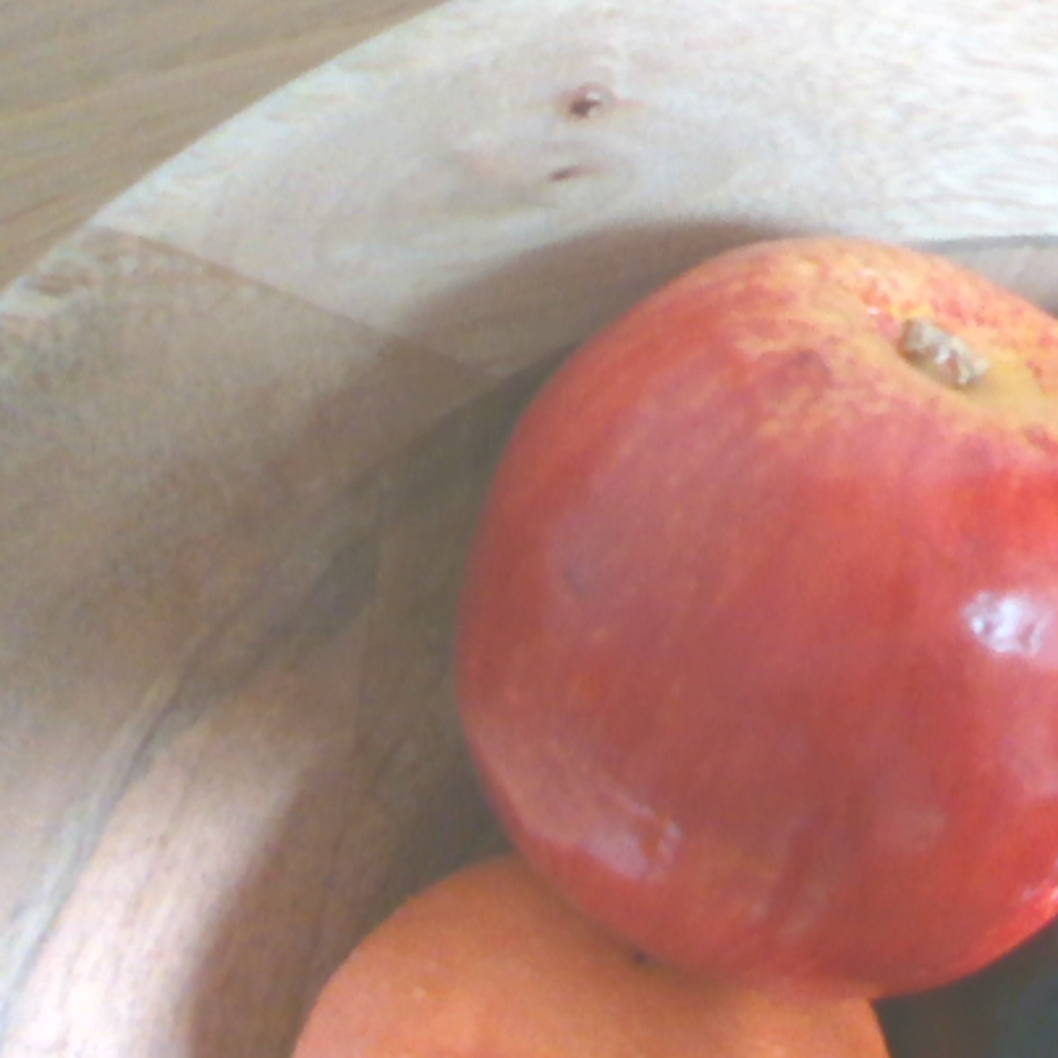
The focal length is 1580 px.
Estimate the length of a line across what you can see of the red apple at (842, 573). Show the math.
Real size ≈ 7.2 cm
Edges: (757, 981), (910, 253)
Apparent size = sqrt((910 - 757)^2 + (981 - 253)^2) = 744 px
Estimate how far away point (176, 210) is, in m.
0.157
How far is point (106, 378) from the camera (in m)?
0.159
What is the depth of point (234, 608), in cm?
17.2
